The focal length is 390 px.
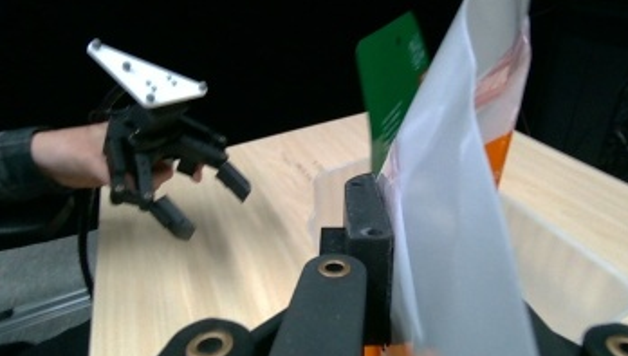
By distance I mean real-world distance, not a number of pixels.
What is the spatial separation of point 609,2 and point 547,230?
4.023 ft

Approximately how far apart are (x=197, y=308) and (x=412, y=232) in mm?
335

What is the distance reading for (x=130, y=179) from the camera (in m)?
0.341

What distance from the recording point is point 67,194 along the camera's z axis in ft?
1.469

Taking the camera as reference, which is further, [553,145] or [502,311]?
[553,145]

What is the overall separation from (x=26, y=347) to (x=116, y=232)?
153 mm

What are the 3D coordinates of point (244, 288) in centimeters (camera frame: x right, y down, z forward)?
(-6.6, 10.5, 38.1)

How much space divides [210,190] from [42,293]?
113.5 centimetres

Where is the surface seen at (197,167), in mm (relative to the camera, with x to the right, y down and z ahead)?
(-120, -11, 415)

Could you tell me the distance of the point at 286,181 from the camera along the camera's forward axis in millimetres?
536

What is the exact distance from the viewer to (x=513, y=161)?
20.67 inches

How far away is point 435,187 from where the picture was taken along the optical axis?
0.071 meters

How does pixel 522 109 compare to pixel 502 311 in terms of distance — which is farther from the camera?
pixel 522 109

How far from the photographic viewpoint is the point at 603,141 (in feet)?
4.105

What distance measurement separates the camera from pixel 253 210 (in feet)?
1.598

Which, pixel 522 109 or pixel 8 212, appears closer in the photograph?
pixel 8 212

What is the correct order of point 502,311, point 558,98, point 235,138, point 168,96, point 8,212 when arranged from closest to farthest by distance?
point 502,311
point 168,96
point 8,212
point 235,138
point 558,98

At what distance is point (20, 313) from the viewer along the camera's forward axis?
1.260 m

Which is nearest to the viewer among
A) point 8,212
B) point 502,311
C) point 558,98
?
point 502,311

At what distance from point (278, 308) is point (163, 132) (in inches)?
7.62

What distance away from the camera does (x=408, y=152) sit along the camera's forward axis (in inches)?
3.25

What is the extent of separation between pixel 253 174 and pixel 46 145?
24.3 cm

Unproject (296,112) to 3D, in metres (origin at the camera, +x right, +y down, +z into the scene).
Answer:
(-0.047, -0.187, 1.134)
